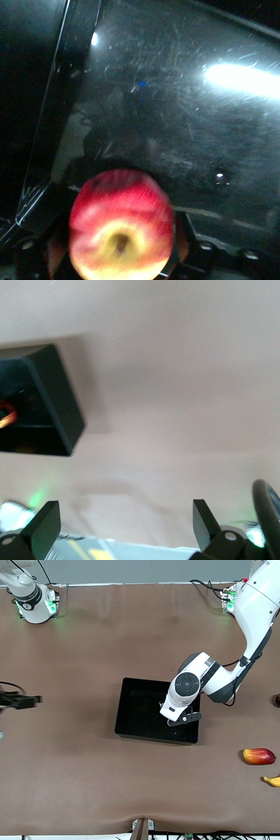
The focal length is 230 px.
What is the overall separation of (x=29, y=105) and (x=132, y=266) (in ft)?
0.418

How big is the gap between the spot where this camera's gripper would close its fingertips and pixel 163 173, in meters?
0.052

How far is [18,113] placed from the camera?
0.514ft

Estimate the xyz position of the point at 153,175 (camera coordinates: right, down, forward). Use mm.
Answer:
(11, 29, 182)

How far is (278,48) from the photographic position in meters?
0.152

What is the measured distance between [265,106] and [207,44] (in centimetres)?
6.1

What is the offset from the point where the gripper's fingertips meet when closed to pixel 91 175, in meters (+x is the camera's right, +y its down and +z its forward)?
(-0.028, -0.035, 0.022)

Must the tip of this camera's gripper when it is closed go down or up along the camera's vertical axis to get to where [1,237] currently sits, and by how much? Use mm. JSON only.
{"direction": "down", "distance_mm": 21}

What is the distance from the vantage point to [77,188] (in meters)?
0.190

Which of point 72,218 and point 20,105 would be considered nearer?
point 72,218

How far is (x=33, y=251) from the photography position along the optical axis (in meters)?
0.105

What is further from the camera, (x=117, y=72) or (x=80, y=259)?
(x=117, y=72)

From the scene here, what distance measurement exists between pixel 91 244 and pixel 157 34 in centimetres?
13.7

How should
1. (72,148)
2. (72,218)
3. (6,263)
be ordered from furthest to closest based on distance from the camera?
(72,148) → (72,218) → (6,263)

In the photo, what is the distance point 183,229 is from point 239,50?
4.78 inches

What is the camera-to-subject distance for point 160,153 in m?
0.177

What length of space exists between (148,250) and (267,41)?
0.152 meters

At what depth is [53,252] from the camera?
0.366ft

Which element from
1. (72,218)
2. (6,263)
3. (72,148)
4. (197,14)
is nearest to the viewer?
(6,263)

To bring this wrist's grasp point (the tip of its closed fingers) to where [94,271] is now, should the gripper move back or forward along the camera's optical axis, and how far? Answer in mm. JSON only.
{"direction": "back", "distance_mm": 43}

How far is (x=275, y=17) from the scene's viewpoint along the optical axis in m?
0.147

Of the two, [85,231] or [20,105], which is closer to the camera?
[85,231]

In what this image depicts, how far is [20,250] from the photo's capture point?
0.110 m

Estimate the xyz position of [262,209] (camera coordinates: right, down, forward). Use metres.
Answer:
(0.101, 0.057, 0.185)

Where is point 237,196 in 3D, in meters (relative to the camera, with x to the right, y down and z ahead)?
(0.079, 0.046, 0.183)

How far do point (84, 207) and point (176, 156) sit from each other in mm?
83

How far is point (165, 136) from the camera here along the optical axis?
0.173m
